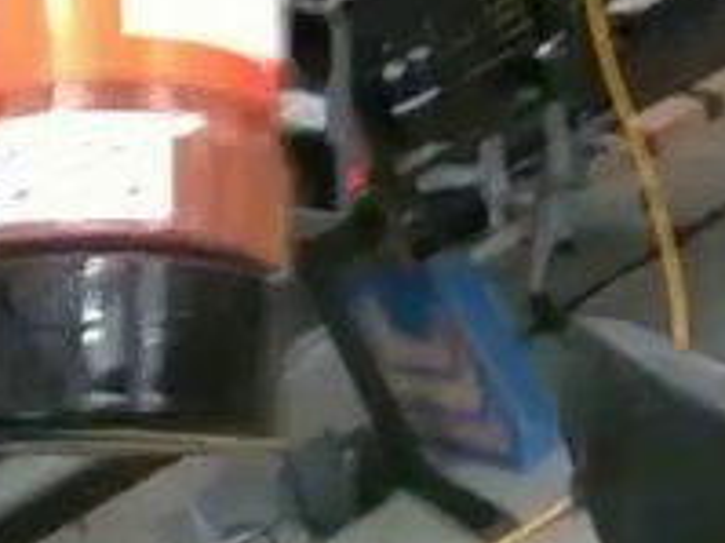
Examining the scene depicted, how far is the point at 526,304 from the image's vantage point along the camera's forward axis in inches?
138.43

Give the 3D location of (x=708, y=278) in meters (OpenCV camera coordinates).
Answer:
(0.858, 0.007, 3.287)

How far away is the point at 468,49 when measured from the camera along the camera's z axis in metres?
2.430

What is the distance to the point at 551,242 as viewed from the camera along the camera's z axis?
3.651 metres

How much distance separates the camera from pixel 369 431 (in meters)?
3.091

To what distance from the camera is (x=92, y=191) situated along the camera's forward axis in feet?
0.455

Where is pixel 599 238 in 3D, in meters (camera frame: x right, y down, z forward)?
(0.685, -0.109, 3.787)

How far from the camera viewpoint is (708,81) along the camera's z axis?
14.348 feet

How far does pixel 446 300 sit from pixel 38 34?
8.742ft

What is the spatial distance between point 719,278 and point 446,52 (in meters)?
1.198

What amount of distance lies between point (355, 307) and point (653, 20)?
950 millimetres

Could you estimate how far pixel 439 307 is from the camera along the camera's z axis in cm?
280.9

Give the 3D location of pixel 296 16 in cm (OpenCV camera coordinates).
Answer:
(-1.7, -6.3, 29.2)

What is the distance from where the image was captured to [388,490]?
9.567 feet

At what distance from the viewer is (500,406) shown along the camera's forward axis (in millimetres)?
2769

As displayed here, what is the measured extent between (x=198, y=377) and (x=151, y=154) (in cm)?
2.7

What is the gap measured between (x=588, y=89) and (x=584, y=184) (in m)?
1.367
